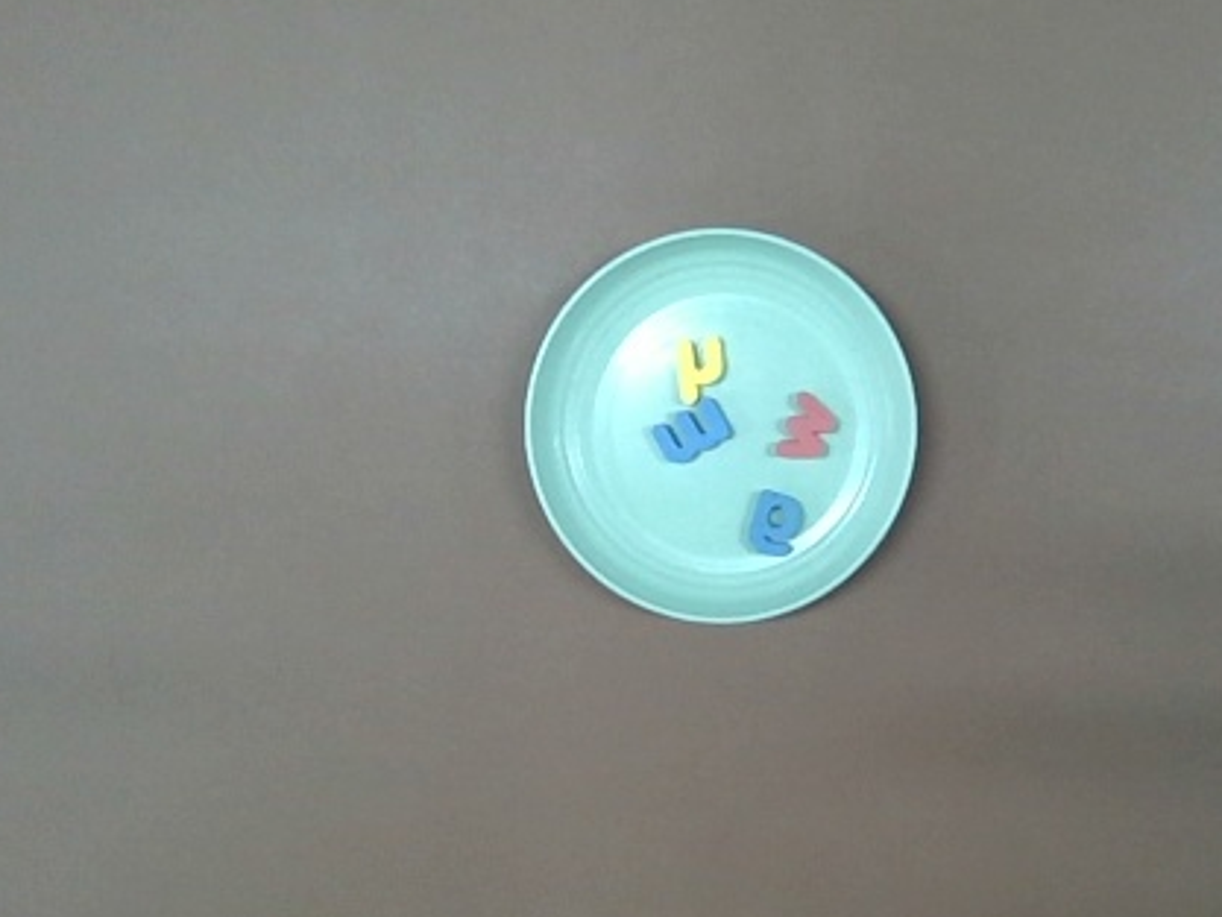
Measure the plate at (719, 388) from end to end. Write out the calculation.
Actual span ≈ 20.0 cm
Edge pixels: (720, 229), (720, 622)
Apparent span = 622 - 229 = 393 px
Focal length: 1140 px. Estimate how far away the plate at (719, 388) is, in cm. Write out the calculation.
Distance = focal length × actual span / apparent span = 1140 × 20.0 / 393 = 58.0 cm
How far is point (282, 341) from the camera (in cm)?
60.7
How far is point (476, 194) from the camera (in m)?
0.589
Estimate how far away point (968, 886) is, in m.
0.638
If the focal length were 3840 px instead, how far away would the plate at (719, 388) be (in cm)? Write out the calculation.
Distance = focal length × actual span / apparent span = 3840 × 20.0 / 393 = 195.4 cm
